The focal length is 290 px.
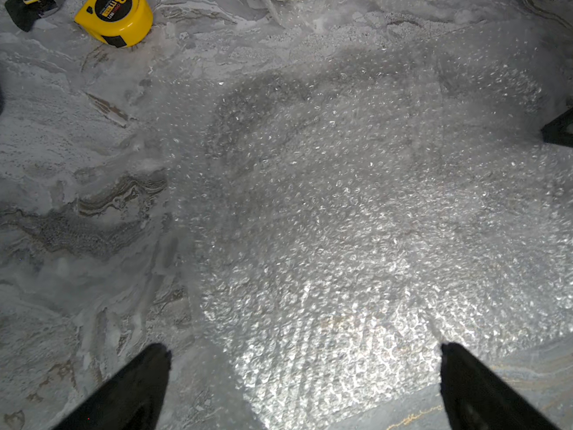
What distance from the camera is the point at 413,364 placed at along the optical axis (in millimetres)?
254

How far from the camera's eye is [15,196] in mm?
282

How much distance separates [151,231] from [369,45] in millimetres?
282

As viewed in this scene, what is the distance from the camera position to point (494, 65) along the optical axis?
11.85 inches

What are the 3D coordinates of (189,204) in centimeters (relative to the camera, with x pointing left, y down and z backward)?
(8.8, -1.0, -27.9)

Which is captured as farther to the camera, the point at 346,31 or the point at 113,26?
the point at 346,31

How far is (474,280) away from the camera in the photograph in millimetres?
265

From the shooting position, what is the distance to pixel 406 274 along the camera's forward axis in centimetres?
26.6

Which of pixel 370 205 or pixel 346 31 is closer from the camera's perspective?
pixel 370 205

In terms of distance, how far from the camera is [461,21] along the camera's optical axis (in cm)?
31.0

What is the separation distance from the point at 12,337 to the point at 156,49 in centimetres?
27.2

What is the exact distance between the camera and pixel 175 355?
0.259 meters

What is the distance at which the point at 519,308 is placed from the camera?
26.1cm

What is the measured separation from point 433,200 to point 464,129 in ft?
0.267

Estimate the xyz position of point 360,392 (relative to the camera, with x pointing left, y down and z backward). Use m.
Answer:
(-0.063, 0.140, -0.251)

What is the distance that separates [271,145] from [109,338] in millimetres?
209

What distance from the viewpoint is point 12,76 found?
299 millimetres

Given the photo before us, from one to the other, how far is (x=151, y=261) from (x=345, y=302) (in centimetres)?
17.6

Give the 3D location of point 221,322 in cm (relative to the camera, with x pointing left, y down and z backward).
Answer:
(5.4, 8.6, -26.2)

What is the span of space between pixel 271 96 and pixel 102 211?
0.187 m
